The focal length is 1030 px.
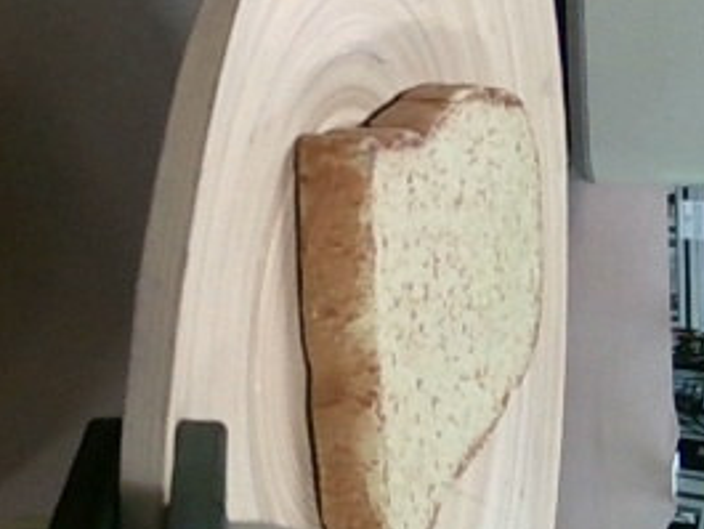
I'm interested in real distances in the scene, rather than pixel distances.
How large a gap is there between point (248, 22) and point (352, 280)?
97mm

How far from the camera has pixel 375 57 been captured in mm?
263

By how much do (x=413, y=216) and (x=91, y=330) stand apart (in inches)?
4.12

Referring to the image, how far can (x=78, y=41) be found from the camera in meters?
0.283

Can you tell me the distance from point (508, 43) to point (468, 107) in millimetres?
62

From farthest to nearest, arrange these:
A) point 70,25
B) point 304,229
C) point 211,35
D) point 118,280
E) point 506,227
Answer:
point 506,227, point 118,280, point 70,25, point 304,229, point 211,35

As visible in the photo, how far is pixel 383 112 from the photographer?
272 millimetres

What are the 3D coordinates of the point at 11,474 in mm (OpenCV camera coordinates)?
(-90, 56, 272)

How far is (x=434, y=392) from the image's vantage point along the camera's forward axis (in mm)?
282

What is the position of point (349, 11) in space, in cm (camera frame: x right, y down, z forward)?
(-0.1, -6.0, 24.1)

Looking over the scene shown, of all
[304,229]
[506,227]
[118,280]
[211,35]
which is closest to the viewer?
[211,35]

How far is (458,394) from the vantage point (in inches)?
11.79

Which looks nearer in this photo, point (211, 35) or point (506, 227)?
point (211, 35)

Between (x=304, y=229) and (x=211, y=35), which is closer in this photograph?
(x=211, y=35)

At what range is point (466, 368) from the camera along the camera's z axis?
30.5cm

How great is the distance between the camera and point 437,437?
287 millimetres

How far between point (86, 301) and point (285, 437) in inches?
3.44

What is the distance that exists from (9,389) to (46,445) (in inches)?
0.95

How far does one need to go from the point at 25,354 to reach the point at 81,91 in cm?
7.6

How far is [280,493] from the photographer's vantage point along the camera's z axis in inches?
9.41

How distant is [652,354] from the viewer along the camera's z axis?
1.387 m

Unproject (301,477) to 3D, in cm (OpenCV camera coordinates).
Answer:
(-1.3, 4.9, 25.0)
